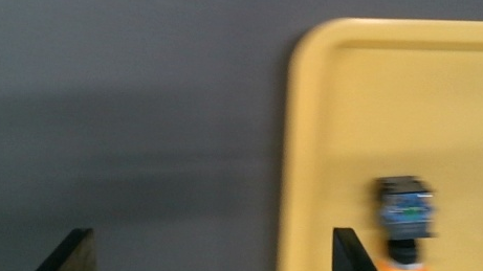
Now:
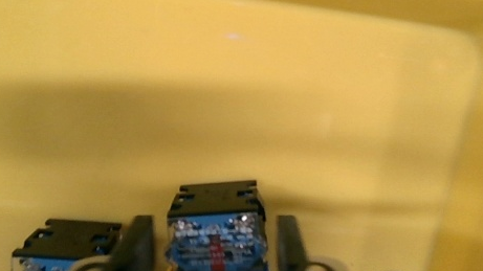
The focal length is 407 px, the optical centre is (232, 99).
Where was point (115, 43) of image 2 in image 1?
[414, 83]
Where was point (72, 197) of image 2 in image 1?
[387, 166]
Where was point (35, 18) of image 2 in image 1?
[372, 75]
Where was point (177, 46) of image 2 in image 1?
[446, 80]
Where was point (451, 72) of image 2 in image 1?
out of view
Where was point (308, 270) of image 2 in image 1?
on the gripper
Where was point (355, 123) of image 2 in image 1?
out of view
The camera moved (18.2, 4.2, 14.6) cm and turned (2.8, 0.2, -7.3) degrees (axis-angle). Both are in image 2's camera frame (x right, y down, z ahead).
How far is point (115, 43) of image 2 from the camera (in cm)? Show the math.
In image 1: (414, 83)
Lens distortion: small
Corrected for the turn = (414, 83) rotated by (-2.8, -0.2, 7.3) degrees = (412, 126)
Parallax in x = 412 − 115 = 297 px
Pixels from centre = 412 − 232 = 180 px
Depth = (focal length × move right − pixels from centre × move ahead) ÷ parallax = (407 × 18.2 − 180 × 14.6) ÷ 297 = (7407.4 − 2628) ÷ 297 = 4779.4 ÷ 297 = 16.1 cm
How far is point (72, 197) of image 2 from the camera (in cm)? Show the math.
In image 1: (387, 166)
Lens distortion: small
Corrected for the turn = (387, 166) rotated by (-2.8, -0.2, 7.3) degrees = (376, 206)
Parallax in x = 376 − 72 = 304 px
Pixels from centre = 376 − 232 = 144 px
Depth = (focal length × move right − pixels from centre × move ahead) ÷ parallax = (407 × 18.2 − 144 × 14.6) ÷ 304 = (7407.4 − 2102.4) ÷ 304 = 5305 ÷ 304 = 17.5 cm
